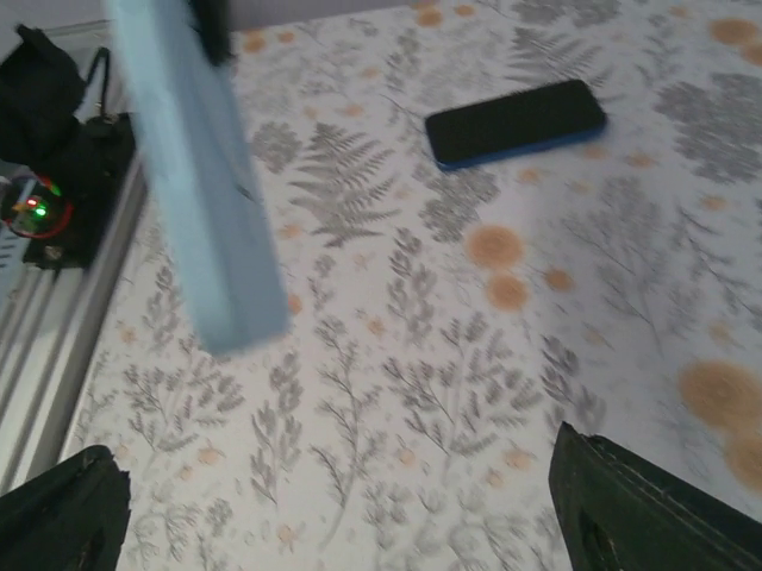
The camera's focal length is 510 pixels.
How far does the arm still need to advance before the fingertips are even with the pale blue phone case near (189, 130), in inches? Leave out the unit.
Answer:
2
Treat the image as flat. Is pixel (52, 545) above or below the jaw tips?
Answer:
Below
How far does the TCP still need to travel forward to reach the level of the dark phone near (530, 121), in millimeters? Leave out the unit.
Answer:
397
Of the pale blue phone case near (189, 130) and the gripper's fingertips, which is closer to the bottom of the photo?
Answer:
The gripper's fingertips
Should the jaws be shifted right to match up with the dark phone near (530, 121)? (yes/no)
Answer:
Yes
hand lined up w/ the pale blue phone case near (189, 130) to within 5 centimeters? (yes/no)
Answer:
No
